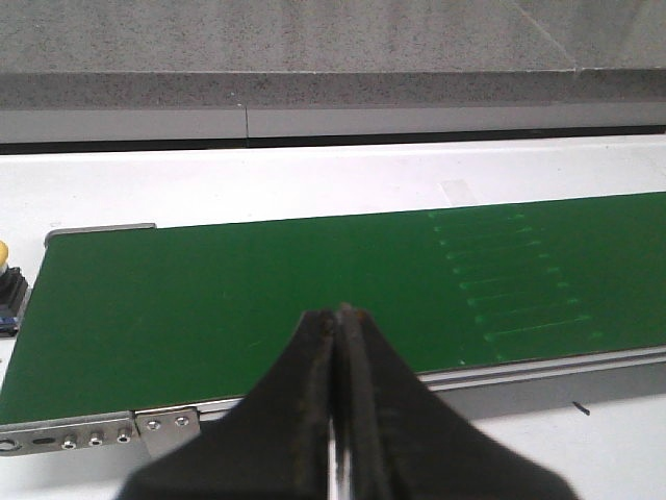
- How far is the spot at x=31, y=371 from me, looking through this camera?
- roughly 30.1 centimeters
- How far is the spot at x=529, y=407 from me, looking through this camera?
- roughly 38.0 centimeters
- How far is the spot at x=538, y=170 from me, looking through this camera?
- roughly 59.7 centimeters
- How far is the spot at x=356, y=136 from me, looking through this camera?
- roughly 61.8 centimeters
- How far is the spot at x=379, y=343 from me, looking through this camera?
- roughly 9.6 centimeters
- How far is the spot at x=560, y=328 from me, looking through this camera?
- roughly 34.7 centimeters
